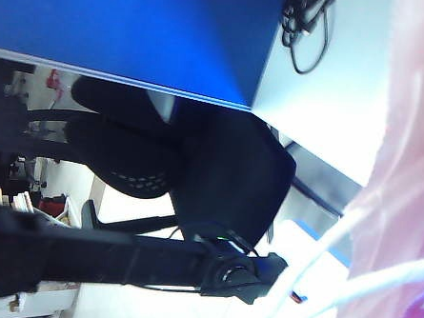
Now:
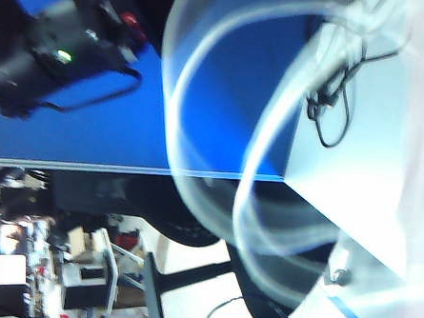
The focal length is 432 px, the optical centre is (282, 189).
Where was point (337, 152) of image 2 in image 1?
[312, 78]
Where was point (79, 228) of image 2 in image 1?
out of view
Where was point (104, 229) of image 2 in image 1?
[26, 193]
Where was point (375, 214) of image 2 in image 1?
[349, 134]
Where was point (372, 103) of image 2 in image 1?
[351, 27]
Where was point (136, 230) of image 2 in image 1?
[62, 196]
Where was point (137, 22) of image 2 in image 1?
out of view
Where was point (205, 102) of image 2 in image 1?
[182, 12]
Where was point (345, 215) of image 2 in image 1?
[316, 139]
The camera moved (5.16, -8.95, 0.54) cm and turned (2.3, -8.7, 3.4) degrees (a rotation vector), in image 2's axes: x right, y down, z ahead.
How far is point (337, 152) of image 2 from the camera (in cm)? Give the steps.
Same point in image 1: (312, 78)
Lens distortion: small
Without the rotation = (312, 78) rotated by (-2.3, 8.7, -3.4) degrees = (372, 91)
Parallax in y = 91 - 152 = -61 px
Pixels from centre = 91 - 189 = -98 px
Depth = (focal length * move down - pixels from centre * move ahead) / parallax = (432 * (-8.95) - (-98) * 0.54) / (-61) = (-3866.4 - (-52.92)) / (-61) = -3813.48 / (-61) = 62.5 cm
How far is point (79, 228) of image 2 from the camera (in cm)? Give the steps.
Same point in image 1: out of view, so can't triangulate
Estimated depth ~ 440.9 cm
